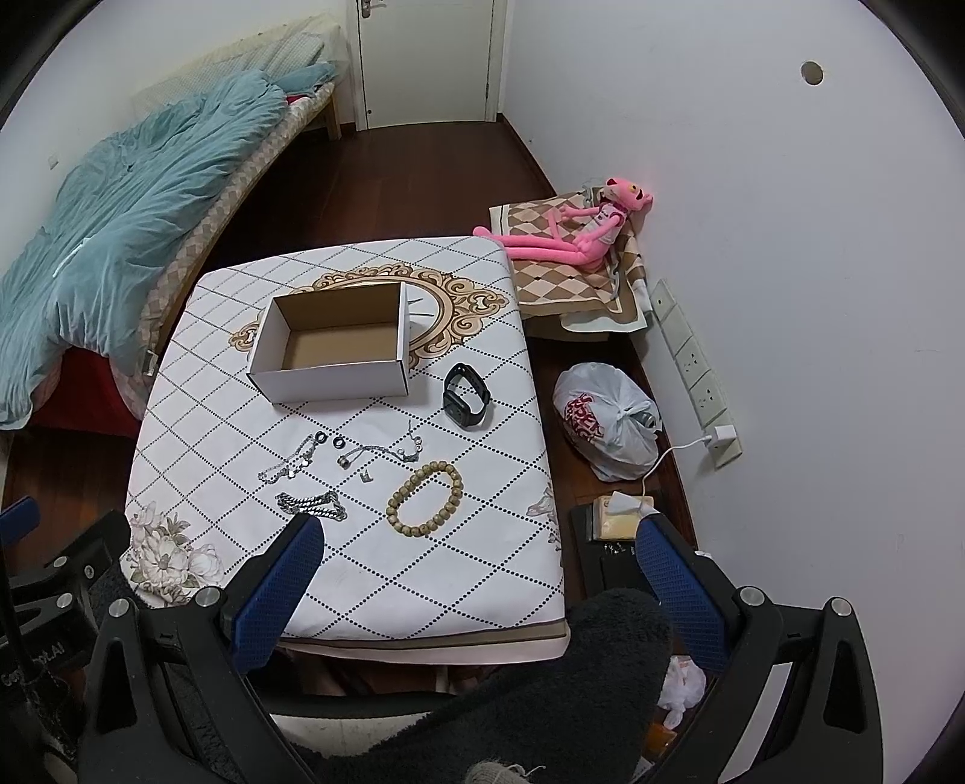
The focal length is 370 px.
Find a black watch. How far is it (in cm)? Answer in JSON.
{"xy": [457, 409], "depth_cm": 39.2}
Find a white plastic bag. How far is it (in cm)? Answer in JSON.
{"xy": [611, 423], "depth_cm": 72.9}
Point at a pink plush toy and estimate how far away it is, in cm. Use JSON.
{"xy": [621, 197], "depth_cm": 73.9}
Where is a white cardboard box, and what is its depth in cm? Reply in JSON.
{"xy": [330, 344], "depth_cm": 45.8}
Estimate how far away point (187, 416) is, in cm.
39.7
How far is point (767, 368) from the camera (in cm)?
48.5
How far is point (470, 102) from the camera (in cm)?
181.3
